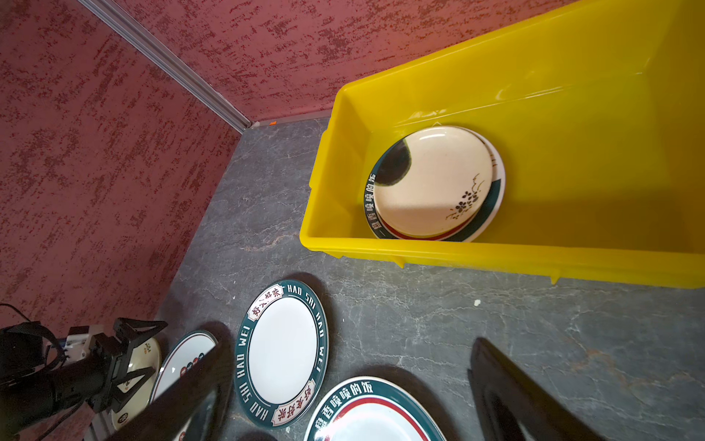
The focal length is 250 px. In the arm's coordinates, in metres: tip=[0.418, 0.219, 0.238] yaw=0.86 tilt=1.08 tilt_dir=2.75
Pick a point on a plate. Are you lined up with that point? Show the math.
Plate: at (282, 337)
Where the gripper would land, going straight down: (456, 367)
Offset right in the picture ≈ -0.245 m
Offset up in the picture ≈ 0.037 m
Picture right, in the arm's axes = (cos(yaw), sin(yaw)) = (cos(0.86), sin(0.86)) = (0.652, 0.758)
Picture up, in the arm's axes = (-sin(yaw), cos(yaw)) = (-0.758, 0.652)
Move = offset right × picture right + offset up × picture up = -0.245 × (0.652, 0.758) + 0.037 × (-0.758, 0.652) = (-0.188, -0.162) m
Target = tip + move = (0.418, 0.219) + (-0.188, -0.162) = (0.230, 0.057) m
Length of the move = √((-0.188)² + (-0.162)²) = 0.248 m
Lined up (within 0.02 m)? 0.248 ≥ 0.02, so no
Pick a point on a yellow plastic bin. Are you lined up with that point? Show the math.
Yellow plastic bin: at (578, 86)
Where the gripper would land, going straight down: (456, 367)
Offset right in the picture ≈ 0.197 m
Offset up in the picture ≈ 0.270 m
Picture right, in the arm's axes = (cos(yaw), sin(yaw)) = (cos(0.86), sin(0.86)) = (0.652, 0.758)
Picture up, in the arm's axes = (-sin(yaw), cos(yaw)) = (-0.758, 0.652)
Move = offset right × picture right + offset up × picture up = 0.197 × (0.652, 0.758) + 0.270 × (-0.758, 0.652) = (-0.076, 0.325) m
Target = tip + move = (0.418, 0.219) + (-0.076, 0.325) = (0.342, 0.544) m
Length of the move = √((-0.076)² + 0.325²) = 0.334 m
Lined up (within 0.02 m)? 0.334 ≥ 0.02, so no
